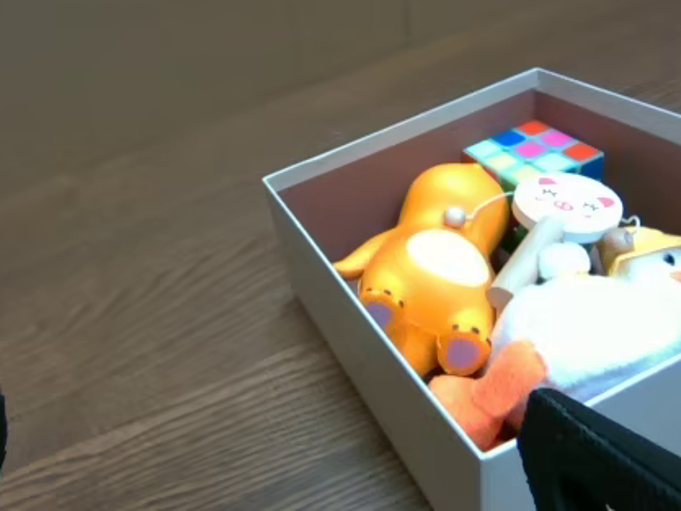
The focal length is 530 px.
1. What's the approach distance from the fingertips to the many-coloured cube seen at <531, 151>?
23.4 cm
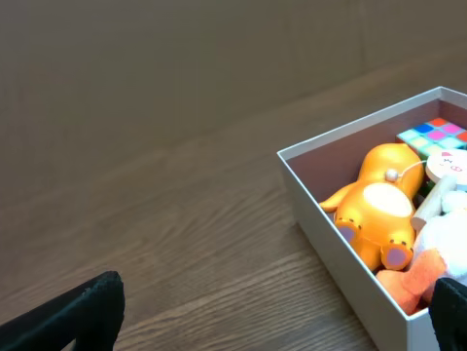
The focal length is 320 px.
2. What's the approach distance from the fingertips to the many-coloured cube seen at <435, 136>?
23.4 cm
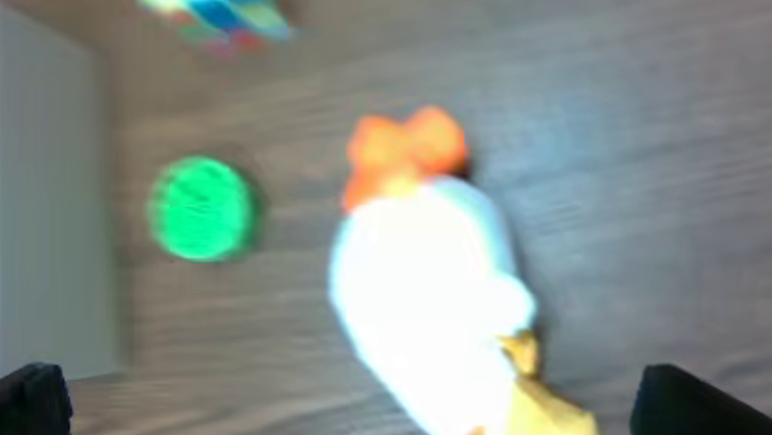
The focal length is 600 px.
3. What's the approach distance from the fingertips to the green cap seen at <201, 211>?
19.4 cm
